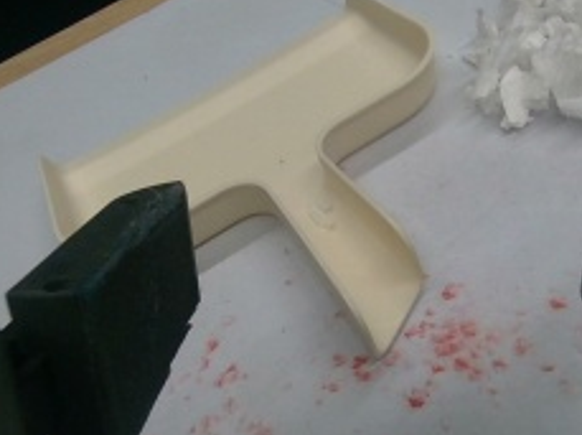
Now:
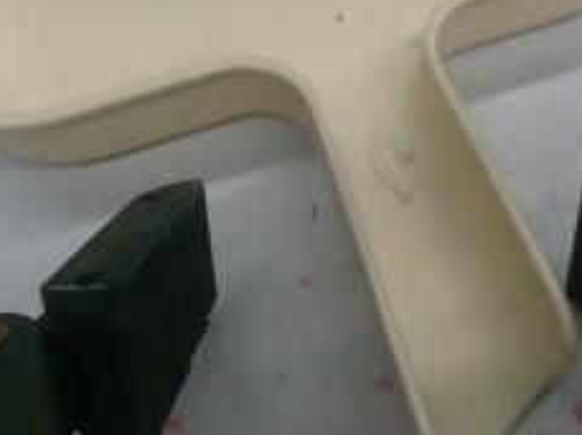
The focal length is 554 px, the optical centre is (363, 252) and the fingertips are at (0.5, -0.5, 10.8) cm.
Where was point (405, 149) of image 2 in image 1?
[326, 206]
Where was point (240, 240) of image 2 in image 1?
[247, 277]
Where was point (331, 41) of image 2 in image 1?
[279, 172]
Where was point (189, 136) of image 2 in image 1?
[215, 237]
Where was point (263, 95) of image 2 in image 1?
[248, 203]
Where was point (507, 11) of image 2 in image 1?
[361, 127]
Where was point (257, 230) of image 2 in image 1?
[255, 269]
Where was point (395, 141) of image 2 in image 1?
[320, 204]
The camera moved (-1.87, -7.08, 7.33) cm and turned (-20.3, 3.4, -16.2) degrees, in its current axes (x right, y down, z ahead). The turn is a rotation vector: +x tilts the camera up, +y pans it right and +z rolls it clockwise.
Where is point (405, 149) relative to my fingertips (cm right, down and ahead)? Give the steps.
In image 1: (326, 206)
Lens distortion: small
Corrected for the turn = (326, 206) rotated by (20.3, -3.4, 16.2) degrees = (333, -20)
Disparity in y = -20 - 149 = -169 px
Pixels from centre = -20 - 252 = -272 px
Depth = (focal length * move down - pixels from centre * move ahead) / disparity = (554 * (-7.08) - (-272) * 7.33) / (-169) = (-3922.32 - (-1993.76)) / (-169) = -1928.56 / (-169) = 11.4 cm
Right of the camera = (x - centre x) * depth / focal length = (405 - 363) * 11.4 / 554 = 0.9 cm
Down from the camera = (y - centre y) * depth / focal length = (149 - 252) * 11.4 / 554 = -2.1 cm
Offset = (right, down, depth) - fingertips = (0.9, -2.1, 11.4) - (0.5, -0.5, 10.8) = (0.4, -1.6, 0.6) cm
Is that point where the fingertips would close? maybe
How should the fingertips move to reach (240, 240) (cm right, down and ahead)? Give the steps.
In image 1: (247, 277)
Lens distortion: small
Corrected for the turn = (247, 277) rotated by (20.3, -3.4, 16.2) degrees = (231, 35)
Disparity in y = 35 - 240 = -205 px
Pixels from centre = 35 - 252 = -217 px
Depth = (focal length * move down - pixels from centre * move ahead) / disparity = (554 * (-7.08) - (-217) * 7.33) / (-205) = (-3922.32 - (-1590.61)) / (-205) = -2331.71 / (-205) = 11.4 cm
Right of the camera = (x - centre x) * depth / focal length = (240 - 363) * 11.4 / 554 = -2.5 cm
Down from the camera = (y - centre y) * depth / focal length = (240 - 252) * 11.4 / 554 = -0.2 cm
Offset = (right, down, depth) - fingertips = (-2.5, -0.2, 11.4) - (0.5, -0.5, 10.8) = (-3.0, 0.3, 0.6) cm
Is that point where the fingertips would close? maybe
